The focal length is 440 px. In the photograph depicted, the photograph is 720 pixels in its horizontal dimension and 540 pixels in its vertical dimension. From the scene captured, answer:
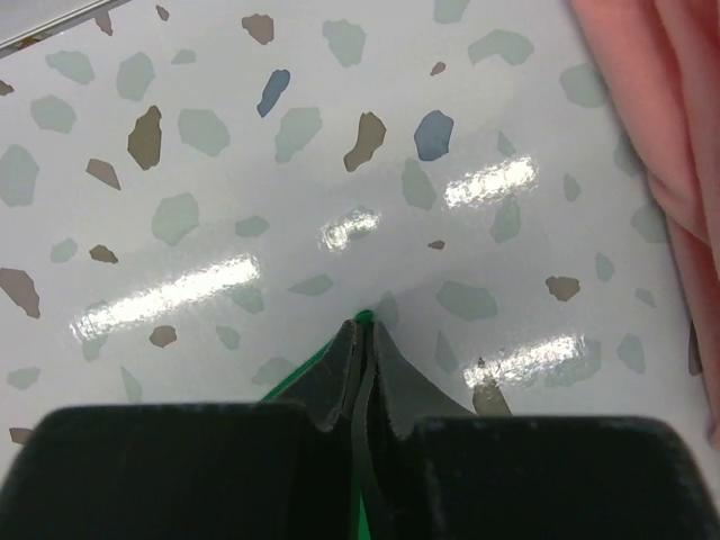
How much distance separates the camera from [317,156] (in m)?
0.145

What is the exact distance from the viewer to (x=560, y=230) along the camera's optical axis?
0.144 meters

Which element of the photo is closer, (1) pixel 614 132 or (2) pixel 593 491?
(2) pixel 593 491

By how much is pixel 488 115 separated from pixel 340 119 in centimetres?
4.7

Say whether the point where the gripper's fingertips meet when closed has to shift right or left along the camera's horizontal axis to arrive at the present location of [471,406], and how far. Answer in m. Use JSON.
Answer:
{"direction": "right", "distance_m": 0.038}

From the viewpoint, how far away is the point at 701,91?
11.5 cm

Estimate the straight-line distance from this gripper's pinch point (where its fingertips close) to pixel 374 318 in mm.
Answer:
6

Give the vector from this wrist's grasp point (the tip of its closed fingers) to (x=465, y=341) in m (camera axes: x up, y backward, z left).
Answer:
(-0.004, -0.003, -0.034)

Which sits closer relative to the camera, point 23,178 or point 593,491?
point 593,491

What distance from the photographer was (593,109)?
0.138m

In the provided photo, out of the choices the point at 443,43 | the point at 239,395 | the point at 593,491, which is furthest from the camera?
the point at 239,395

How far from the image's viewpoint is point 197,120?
146mm

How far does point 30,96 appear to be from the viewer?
0.148 meters

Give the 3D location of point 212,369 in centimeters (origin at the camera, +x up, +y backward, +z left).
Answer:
(-3.4, -16.0, 5.7)

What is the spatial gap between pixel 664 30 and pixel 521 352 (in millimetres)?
104

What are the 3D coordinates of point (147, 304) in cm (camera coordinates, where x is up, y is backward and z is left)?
(-1.0, -15.7, 7.9)

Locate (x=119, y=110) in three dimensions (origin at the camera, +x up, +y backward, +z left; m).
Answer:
(0.056, -0.147, 0.083)

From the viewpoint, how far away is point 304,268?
5.97 inches

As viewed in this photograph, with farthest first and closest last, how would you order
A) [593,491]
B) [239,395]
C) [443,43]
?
[239,395] > [443,43] > [593,491]

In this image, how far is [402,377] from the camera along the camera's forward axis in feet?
0.307

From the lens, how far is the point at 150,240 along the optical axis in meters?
0.153

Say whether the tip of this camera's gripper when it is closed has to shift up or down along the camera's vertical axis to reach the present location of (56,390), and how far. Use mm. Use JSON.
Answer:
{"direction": "down", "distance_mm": 25}

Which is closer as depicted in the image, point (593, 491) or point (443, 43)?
point (593, 491)

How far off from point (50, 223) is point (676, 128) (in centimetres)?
20.4

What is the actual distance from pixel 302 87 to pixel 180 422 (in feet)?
0.430

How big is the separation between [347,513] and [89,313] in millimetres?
137

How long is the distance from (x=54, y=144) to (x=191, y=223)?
54 mm
